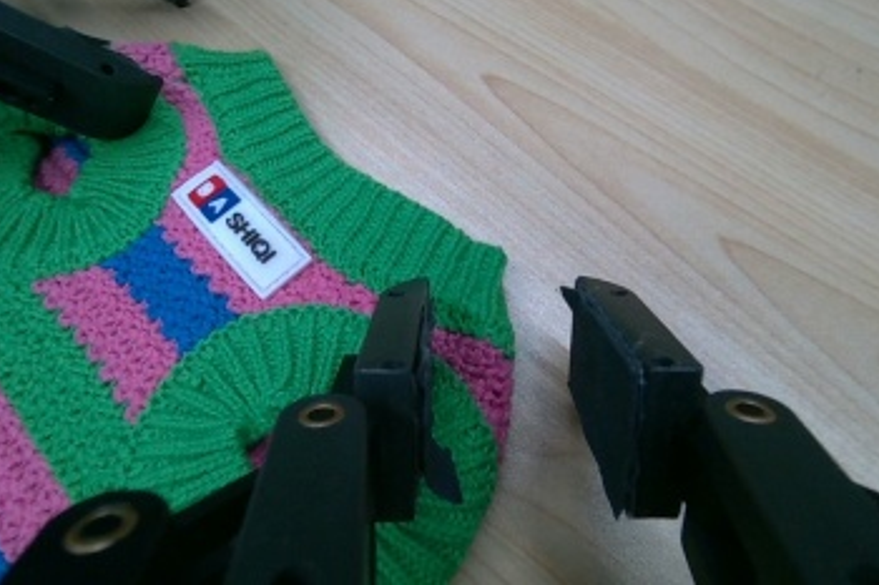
> Find the white label and give the pixel. Return JSON.
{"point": [237, 234]}
> Give a pixel on the sweater, and its distance along the optical axis in inches. Return JSON.
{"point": [114, 295], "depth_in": 4.7}
